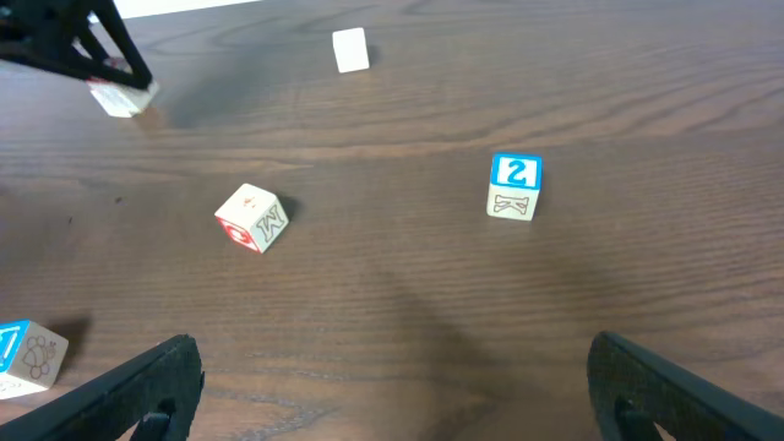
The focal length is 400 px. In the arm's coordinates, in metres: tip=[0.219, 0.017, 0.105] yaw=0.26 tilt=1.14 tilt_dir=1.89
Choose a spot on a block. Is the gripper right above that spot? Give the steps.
Block: pixel (33, 347)
Where the gripper would land: below the image
Gap right in the image ≈ -0.211 m
Gap up in the image ≈ 0.051 m
Image right, in the arm's axes = (cos(yaw), sin(yaw)) = (cos(0.26), sin(0.26)) = (0.966, 0.257)
Image up, in the arm's axes = (-sin(yaw), cos(yaw)) = (-0.257, 0.966)
Move = gap right × image right + gap up × image up = -0.211 × (0.966, 0.257) + 0.051 × (-0.257, 0.966) = (-0.217, -0.005) m
Goal = tip + move = (0.219, 0.017) + (-0.217, -0.005) = (0.002, 0.012) m
Distance to move = √((-0.217)² + (-0.005)²) = 0.217 m
Lined up (within 0.02 m)? 0.217 ≥ 0.02, so no
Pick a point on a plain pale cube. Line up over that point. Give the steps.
Plain pale cube: pixel (349, 44)
Where the gripper would land: below the image
Gap right in the image ≈ -0.051 m
Gap up in the image ≈ 0.344 m
Image right, in the arm's axes = (cos(yaw), sin(yaw)) = (cos(0.26), sin(0.26)) = (0.966, 0.257)
Image up, in the arm's axes = (-sin(yaw), cos(yaw)) = (-0.257, 0.966)
Move = gap right × image right + gap up × image up = -0.051 × (0.966, 0.257) + 0.344 × (-0.257, 0.966) = (-0.138, 0.319) m
Goal = tip + move = (0.219, 0.017) + (-0.138, 0.319) = (0.081, 0.336) m
Distance to move = √((-0.138)² + 0.319²) = 0.348 m
Lined up to begin with (within 0.02 m)? 0.348 ≥ 0.02, so no
